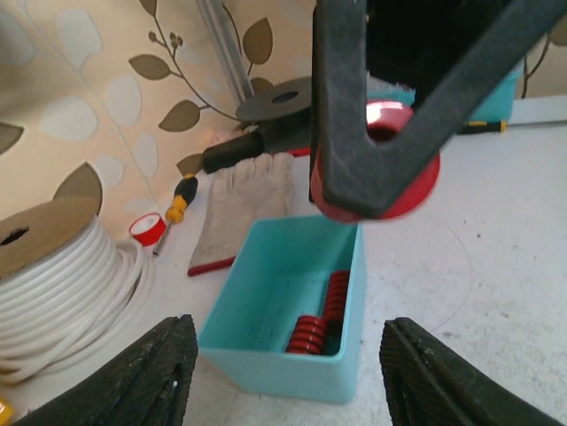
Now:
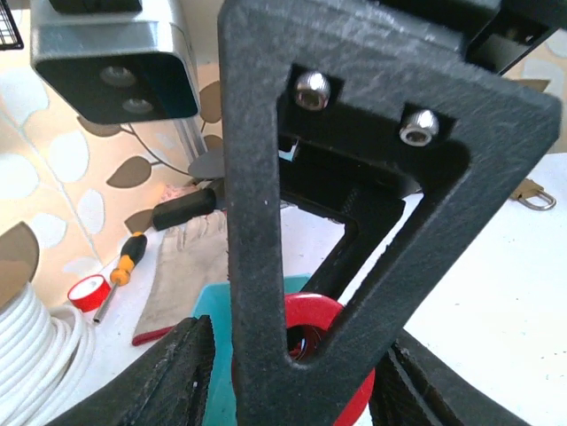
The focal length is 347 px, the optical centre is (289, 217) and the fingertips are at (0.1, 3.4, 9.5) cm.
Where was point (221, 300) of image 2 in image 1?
[268, 235]
